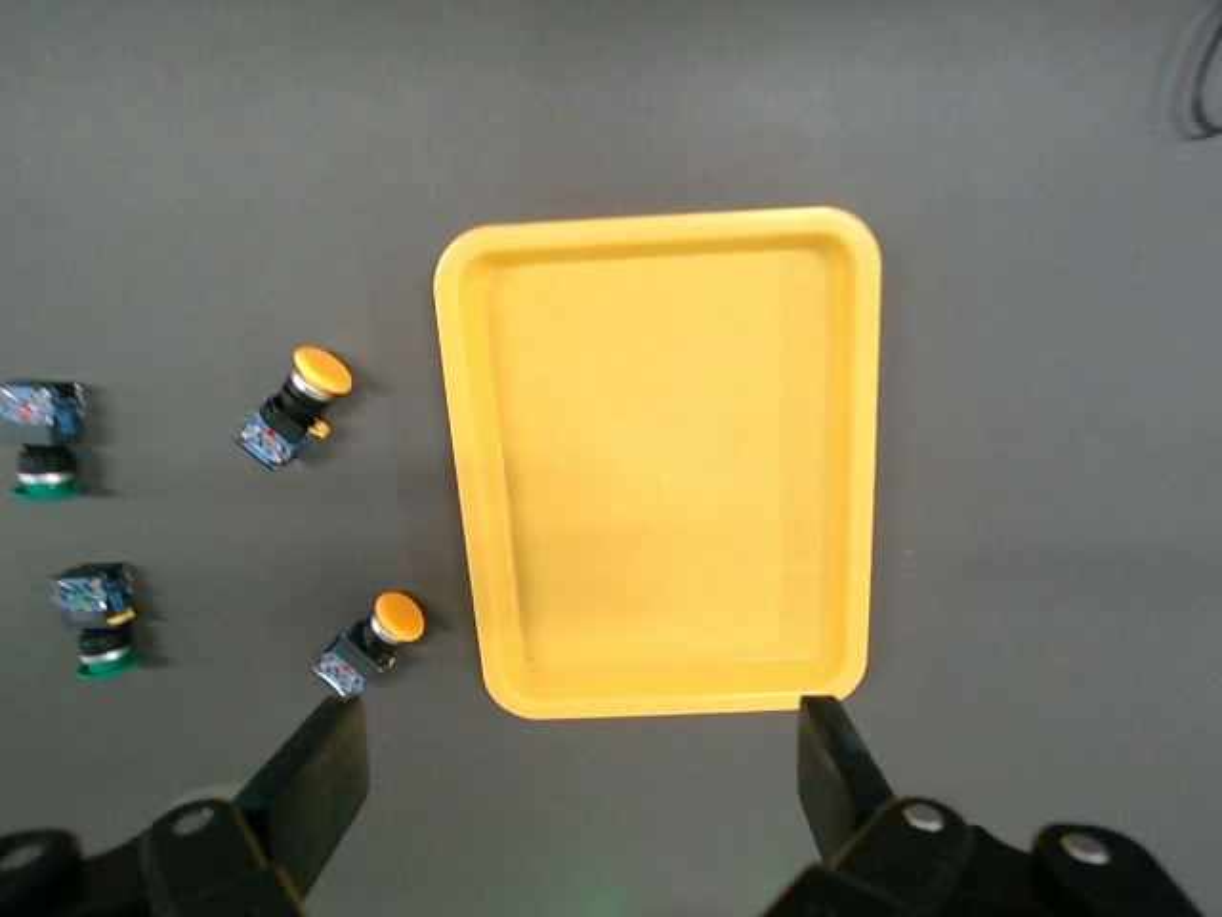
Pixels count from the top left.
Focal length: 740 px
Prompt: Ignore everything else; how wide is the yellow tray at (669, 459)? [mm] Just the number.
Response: 267

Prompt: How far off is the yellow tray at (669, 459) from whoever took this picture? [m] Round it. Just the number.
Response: 0.50

